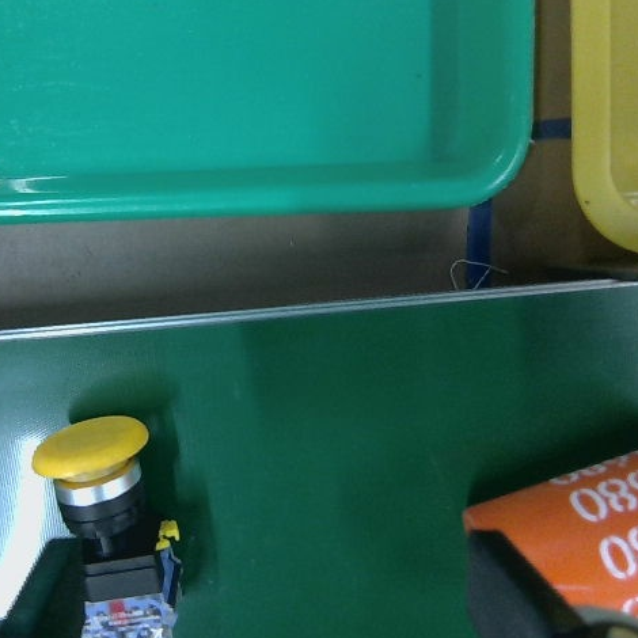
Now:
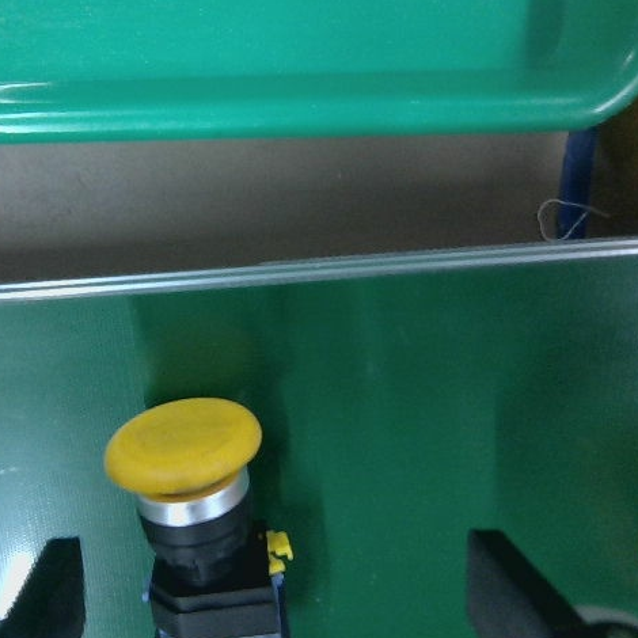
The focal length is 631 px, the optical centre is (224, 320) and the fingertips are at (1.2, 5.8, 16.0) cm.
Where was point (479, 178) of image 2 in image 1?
[401, 244]
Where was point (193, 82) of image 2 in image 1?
[175, 174]
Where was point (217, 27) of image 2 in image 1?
[193, 135]
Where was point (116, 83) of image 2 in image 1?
[116, 176]
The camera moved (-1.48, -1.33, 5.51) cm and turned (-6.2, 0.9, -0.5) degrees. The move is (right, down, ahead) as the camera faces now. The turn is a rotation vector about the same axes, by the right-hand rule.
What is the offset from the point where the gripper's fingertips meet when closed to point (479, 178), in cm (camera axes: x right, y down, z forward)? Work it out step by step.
Same point in image 1: (401, 244)
Lens distortion: small
Corrected for the turn = (401, 244) rotated by (6.2, -0.9, 0.5) degrees = (395, 176)
Shift in x = 395 - 479 = -84 px
Pixels from centre = 395 - 224 = 171 px
Depth = (focal length * move right - pixels from centre * move ahead) / shift = (631 * (-1.48) - 171 * 5.51) / (-84) = (-933.88 - 942.21) / (-84) = -1876.09 / (-84) = 22.3 cm
Right of the camera = (x - centre x) * depth / focal length = (479 - 224) * 22.3 / 631 = 9.0 cm
Down from the camera = (y - centre y) * depth / focal length = (178 - 320) * 22.3 / 631 = -5.0 cm
From the fingertips = (right, down, depth) - fingertips = (9.0, -5.0, 22.3) - (1.2, 5.8, 16.0) = (7.8, -10.8, 6.3) cm
Between the fingers? no
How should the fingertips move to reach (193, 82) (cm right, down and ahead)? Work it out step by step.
Same point in image 1: (175, 174)
Lens distortion: small
Corrected for the turn = (175, 174) rotated by (6.2, -0.9, 0.5) degrees = (165, 99)
Shift in x = 165 - 193 = -28 px
Pixels from centre = 165 - 224 = -59 px
Depth = (focal length * move right - pixels from centre * move ahead) / shift = (631 * (-1.48) - (-59) * 5.51) / (-28) = (-933.88 - (-325.09)) / (-28) = -608.79 / (-28) = 21.7 cm
Right of the camera = (x - centre x) * depth / focal length = (193 - 224) * 21.7 / 631 = -1.1 cm
Down from the camera = (y - centre y) * depth / focal length = (82 - 320) * 21.7 / 631 = -8.2 cm
From the fingertips = (right, down, depth) - fingertips = (-1.1, -8.2, 21.7) - (1.2, 5.8, 16.0) = (-2.3, -14.0, 5.7) cm
Between the fingers? no
